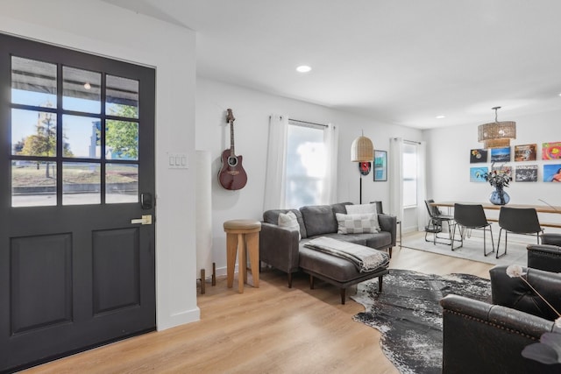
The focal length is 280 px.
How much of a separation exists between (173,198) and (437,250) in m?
4.54

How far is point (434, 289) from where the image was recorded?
3102 mm

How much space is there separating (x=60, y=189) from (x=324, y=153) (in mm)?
3714

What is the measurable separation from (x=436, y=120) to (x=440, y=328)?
16.3 feet

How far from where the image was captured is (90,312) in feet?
6.57

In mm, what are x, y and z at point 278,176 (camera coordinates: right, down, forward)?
(-32, -155, 4109)

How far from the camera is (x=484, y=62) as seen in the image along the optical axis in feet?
10.0

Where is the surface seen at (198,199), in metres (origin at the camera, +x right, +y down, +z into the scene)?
(-0.89, 0.13, 3.04)

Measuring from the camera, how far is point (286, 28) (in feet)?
7.88

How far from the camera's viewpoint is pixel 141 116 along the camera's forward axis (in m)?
2.21

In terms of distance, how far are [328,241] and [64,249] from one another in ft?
8.37

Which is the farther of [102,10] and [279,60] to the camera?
[279,60]

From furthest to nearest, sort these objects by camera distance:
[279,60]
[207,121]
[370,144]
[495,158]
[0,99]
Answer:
1. [495,158]
2. [370,144]
3. [207,121]
4. [279,60]
5. [0,99]

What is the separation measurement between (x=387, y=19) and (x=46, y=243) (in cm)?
301

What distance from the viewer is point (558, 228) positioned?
4.53 metres

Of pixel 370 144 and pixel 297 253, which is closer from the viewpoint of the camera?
pixel 297 253

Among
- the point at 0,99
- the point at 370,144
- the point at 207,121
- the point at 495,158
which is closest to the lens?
the point at 0,99

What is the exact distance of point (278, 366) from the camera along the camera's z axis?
1849 mm

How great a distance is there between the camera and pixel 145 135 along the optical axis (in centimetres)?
222

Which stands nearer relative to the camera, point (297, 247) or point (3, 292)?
point (3, 292)

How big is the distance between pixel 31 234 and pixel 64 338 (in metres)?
0.75

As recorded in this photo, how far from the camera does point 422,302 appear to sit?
9.07ft

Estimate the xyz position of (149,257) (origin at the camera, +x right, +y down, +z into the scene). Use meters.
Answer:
(-1.05, 0.57, 2.24)
